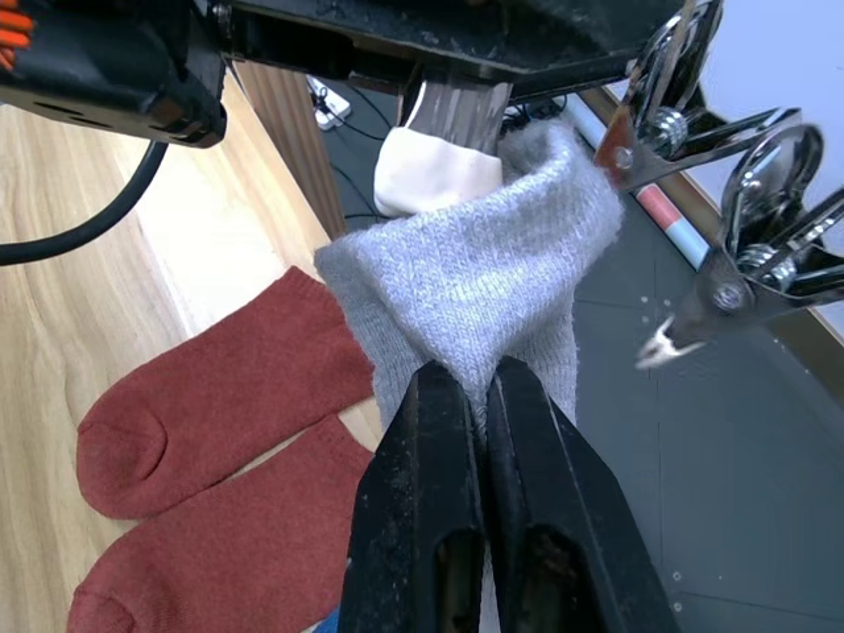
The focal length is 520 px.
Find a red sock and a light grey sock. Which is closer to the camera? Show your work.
Red sock: at (194, 414), depth ≈ 26.8 cm
Light grey sock: at (464, 286), depth ≈ 8.9 cm
Depths: 8.9 < 26.8
Closer to the camera: light grey sock
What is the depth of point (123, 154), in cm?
36.5
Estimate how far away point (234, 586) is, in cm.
23.4
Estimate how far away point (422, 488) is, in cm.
6.1
